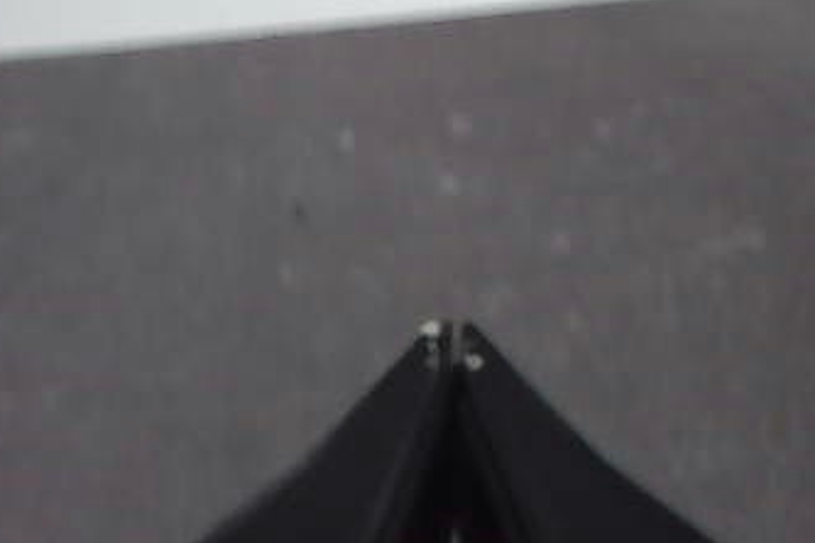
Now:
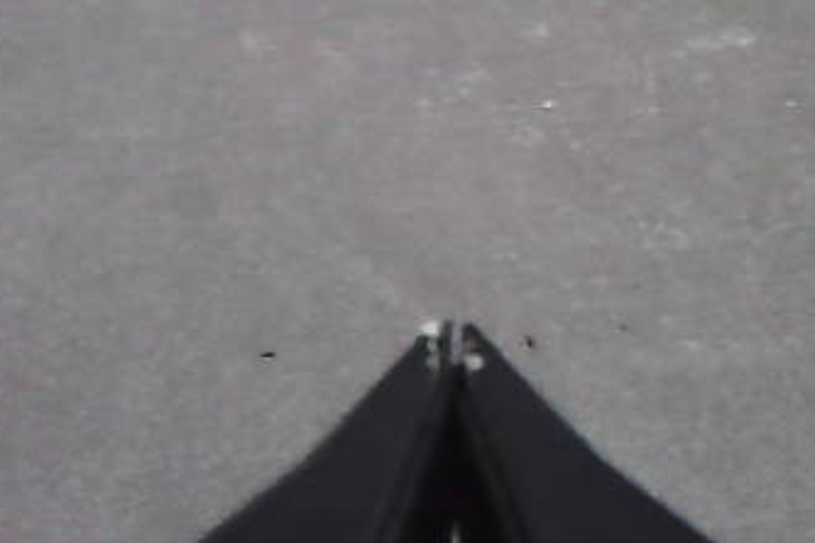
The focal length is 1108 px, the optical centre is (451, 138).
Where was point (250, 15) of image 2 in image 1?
[288, 245]
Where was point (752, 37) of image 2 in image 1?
[763, 237]
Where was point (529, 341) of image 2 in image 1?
out of view
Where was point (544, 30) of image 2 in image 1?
[564, 241]
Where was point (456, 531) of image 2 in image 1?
on the gripper
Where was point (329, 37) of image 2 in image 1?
[361, 262]
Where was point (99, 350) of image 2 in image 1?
out of view
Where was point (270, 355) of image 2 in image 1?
out of view
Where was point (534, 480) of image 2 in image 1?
on the gripper
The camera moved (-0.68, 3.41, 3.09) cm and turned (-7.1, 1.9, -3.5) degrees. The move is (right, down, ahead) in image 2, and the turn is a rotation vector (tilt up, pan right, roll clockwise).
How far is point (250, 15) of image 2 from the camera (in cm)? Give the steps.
Same point in image 1: (288, 245)
Lens distortion: small
Corrected for the turn = (288, 245) rotated by (7.1, -1.9, 3.5) degrees = (249, 96)
Parallax in y = 96 − 15 = 81 px
Pixels from centre = 96 − 138 = -42 px
Depth = (focal length × move down − pixels from centre × move ahead) / parallax = (1108 × 3.41 − (-42) × 3.09) / 81 = (3778.28 − (-129.78)) / 81 = 3908.06 / 81 = 48.2 cm
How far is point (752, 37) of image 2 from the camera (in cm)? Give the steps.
Same point in image 1: (763, 237)
Lens distortion: small
Corrected for the turn = (763, 237) rotated by (7.1, -1.9, 3.5) degrees = (720, 117)
Parallax in y = 117 − 37 = 80 px
Pixels from centre = 117 − 138 = -21 px
Depth = (focal length × move down − pixels from centre × move ahead) / parallax = (1108 × 3.41 − (-21) × 3.09) / 80 = (3778.28 − (-64.89)) / 80 = 3843.17 / 80 = 48.0 cm
